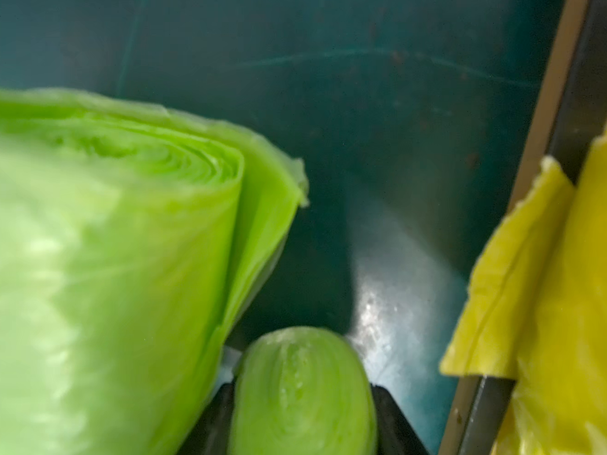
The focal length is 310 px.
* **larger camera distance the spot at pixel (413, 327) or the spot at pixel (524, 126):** the spot at pixel (413, 327)
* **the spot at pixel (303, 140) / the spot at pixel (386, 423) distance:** 73 millimetres
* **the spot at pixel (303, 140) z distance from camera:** 82 millimetres
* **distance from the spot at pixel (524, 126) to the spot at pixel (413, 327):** 65 millimetres
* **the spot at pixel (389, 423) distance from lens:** 81 millimetres
